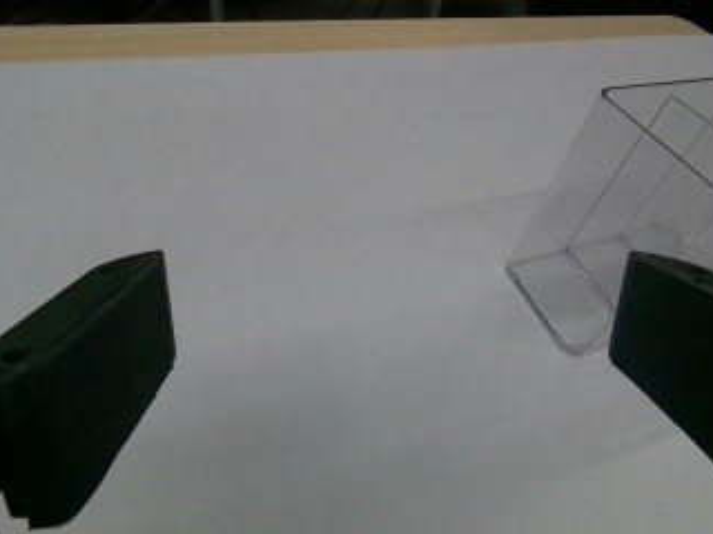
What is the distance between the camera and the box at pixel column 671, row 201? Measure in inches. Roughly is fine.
approximately 6 in
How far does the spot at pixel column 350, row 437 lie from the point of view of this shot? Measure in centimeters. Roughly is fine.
approximately 18 cm
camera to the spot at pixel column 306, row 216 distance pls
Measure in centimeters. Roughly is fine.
approximately 26 cm
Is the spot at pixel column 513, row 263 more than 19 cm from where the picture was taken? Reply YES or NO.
YES
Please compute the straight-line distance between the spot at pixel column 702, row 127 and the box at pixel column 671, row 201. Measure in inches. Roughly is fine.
approximately 4 in
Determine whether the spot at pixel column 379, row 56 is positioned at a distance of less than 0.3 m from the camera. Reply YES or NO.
NO
